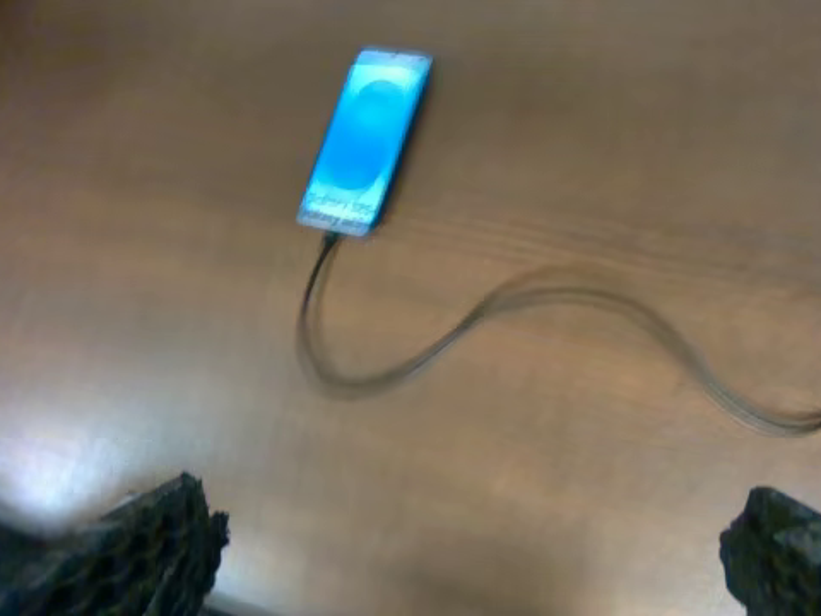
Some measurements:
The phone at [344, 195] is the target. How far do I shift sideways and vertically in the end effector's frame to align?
Left: 0.120m, then down: 0.042m.
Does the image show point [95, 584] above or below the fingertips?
Below.
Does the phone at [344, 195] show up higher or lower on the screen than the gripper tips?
Higher.
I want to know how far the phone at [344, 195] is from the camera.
About 0.482m.
